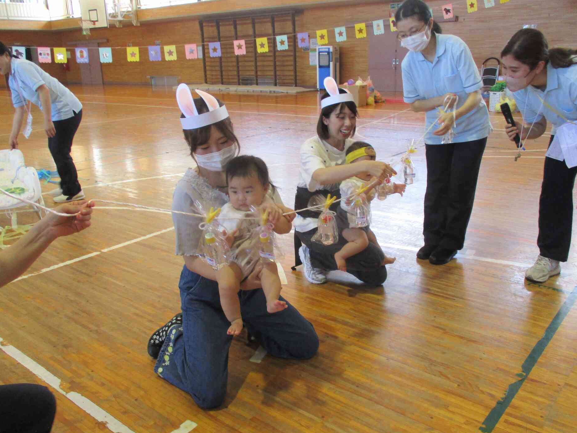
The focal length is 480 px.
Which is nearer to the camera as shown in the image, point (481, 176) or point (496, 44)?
point (481, 176)

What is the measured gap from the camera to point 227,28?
1707cm

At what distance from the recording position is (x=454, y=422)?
1.75 m

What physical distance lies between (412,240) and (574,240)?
1.10m

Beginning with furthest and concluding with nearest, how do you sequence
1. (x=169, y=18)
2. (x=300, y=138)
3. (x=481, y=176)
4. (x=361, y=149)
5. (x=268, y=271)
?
(x=169, y=18) > (x=300, y=138) > (x=481, y=176) > (x=361, y=149) > (x=268, y=271)

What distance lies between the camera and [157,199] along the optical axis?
15.5 feet

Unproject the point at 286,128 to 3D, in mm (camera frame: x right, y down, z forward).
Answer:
(-30, -1584, 8733)

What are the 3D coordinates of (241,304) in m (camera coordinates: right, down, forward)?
(-0.21, 0.40, 2.20)

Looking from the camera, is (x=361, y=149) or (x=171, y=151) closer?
(x=361, y=149)

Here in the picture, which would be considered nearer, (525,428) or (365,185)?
(525,428)

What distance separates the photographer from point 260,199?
6.64 ft

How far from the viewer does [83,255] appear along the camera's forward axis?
3480 millimetres

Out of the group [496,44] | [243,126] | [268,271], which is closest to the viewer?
[268,271]

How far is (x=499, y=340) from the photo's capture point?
2.24 metres

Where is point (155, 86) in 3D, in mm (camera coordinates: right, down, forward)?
(-5520, -5403, 20178)

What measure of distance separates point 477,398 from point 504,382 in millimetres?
169

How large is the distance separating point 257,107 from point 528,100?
10036 mm

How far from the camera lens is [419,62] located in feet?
9.46

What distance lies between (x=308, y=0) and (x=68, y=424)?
1433 cm

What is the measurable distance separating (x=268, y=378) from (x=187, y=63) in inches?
730

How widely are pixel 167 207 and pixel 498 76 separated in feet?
31.6

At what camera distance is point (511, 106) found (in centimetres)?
845

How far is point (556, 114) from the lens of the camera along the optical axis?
8.32 ft
